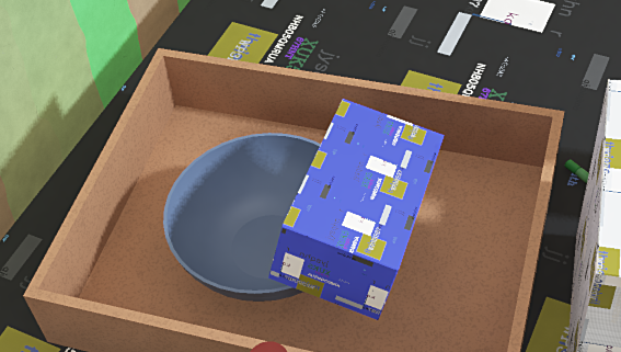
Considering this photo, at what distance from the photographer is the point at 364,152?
846 mm

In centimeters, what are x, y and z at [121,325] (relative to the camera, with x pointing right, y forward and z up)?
(-15.4, 83.8, -12.1)

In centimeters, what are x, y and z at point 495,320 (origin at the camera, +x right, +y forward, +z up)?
(15.8, 88.4, -12.3)

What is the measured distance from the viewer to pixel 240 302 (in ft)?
3.00

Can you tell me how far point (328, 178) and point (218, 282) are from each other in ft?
0.53

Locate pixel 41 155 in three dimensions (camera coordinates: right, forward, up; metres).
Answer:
(-0.299, 1.136, 0.023)

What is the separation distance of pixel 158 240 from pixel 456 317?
0.935ft

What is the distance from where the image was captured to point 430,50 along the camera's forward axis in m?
1.10

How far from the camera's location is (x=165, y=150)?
1035 millimetres

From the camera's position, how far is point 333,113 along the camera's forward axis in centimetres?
101.2

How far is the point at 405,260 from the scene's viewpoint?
0.93 meters

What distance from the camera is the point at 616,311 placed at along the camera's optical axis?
0.70 meters

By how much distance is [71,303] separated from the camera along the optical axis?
33.11 inches

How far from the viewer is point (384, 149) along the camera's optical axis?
2.800 ft
